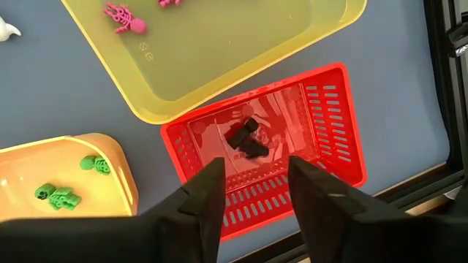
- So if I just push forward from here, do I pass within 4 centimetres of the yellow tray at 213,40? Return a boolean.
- False
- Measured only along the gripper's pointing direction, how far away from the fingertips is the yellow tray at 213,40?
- 13.7 centimetres or so.
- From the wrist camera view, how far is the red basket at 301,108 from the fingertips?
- It measures 15.5 centimetres.
